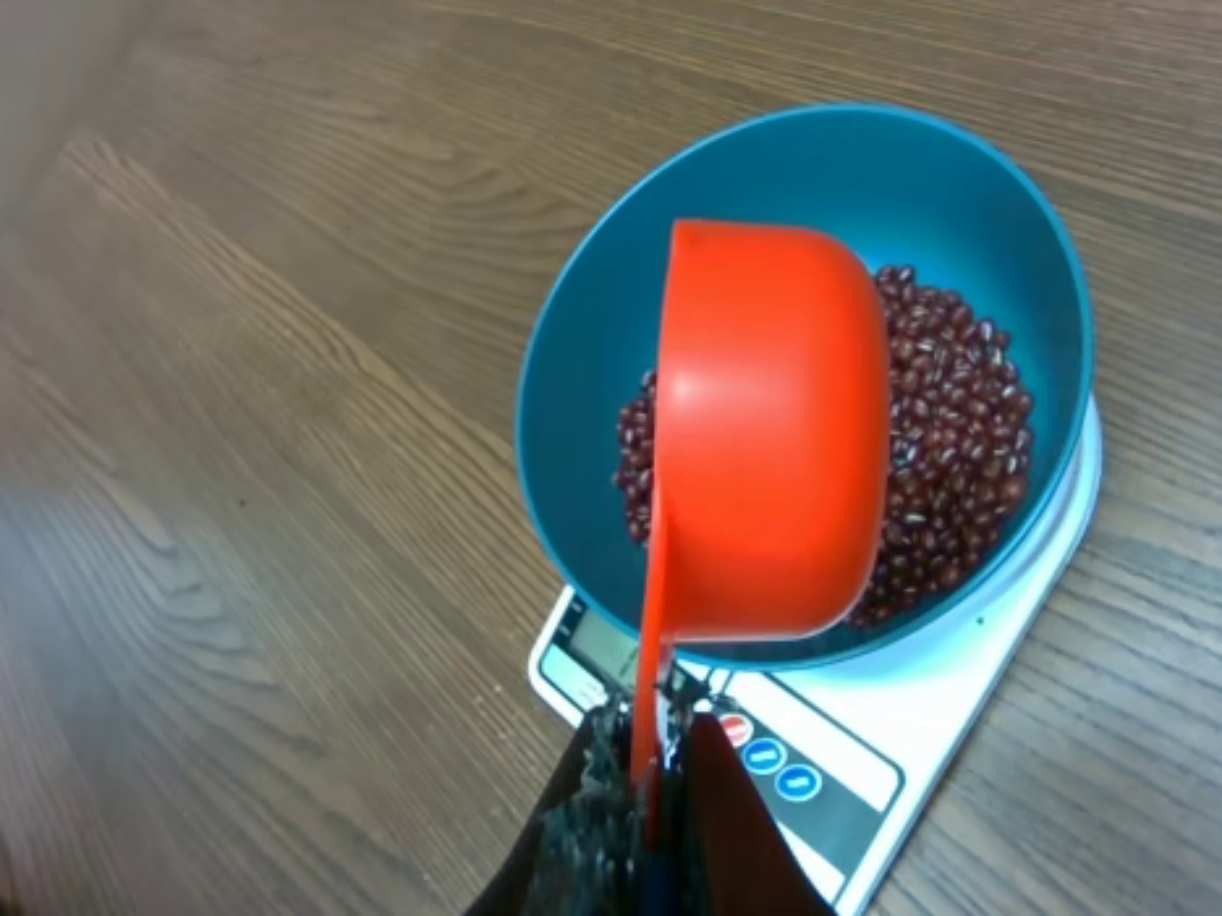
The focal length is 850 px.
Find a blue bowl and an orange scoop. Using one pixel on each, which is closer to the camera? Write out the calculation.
Blue bowl: pixel (875, 174), depth: about 26.6 cm
Orange scoop: pixel (770, 459), depth: about 10.1 cm
Comparison: 10.1 < 26.6
Closer: orange scoop
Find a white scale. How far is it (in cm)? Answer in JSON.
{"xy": [846, 731], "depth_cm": 27.4}
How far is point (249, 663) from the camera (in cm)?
43.3
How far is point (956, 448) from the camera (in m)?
0.25
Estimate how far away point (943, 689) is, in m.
0.26
